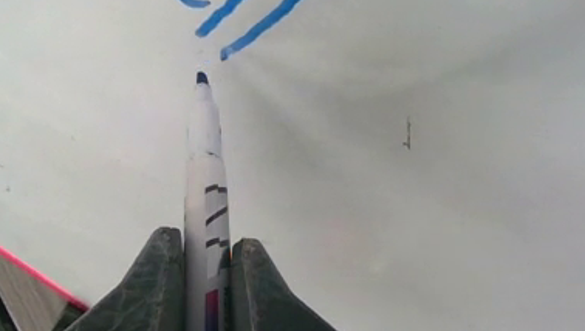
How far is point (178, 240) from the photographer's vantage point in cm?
13.3

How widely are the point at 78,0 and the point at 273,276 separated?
127 mm

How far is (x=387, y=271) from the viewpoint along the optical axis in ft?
0.683

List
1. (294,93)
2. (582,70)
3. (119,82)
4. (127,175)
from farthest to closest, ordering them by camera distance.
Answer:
(127,175), (119,82), (294,93), (582,70)

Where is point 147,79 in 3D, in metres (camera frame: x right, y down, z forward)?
(-0.046, -0.027, 0.208)

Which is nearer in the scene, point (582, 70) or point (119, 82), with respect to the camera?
point (582, 70)

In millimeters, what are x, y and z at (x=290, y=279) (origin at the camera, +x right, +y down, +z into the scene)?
(-1, 39, 230)

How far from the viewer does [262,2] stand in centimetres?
17.6

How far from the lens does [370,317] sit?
21.9 cm

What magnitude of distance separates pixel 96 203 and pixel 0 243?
101 mm

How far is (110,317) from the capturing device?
92mm

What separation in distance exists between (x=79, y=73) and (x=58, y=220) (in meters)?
0.090

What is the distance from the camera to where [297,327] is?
0.091 metres

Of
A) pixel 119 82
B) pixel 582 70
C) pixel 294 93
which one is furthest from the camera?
pixel 119 82

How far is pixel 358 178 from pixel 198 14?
6.5 cm

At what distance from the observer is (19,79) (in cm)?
23.7

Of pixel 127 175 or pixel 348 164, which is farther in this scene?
pixel 127 175

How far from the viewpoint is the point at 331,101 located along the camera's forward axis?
18.5cm

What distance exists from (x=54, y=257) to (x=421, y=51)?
8.36 inches

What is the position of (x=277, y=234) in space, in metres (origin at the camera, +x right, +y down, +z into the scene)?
(-0.005, 0.023, 0.222)

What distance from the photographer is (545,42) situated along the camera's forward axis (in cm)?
15.4

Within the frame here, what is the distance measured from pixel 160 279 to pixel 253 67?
0.095 metres
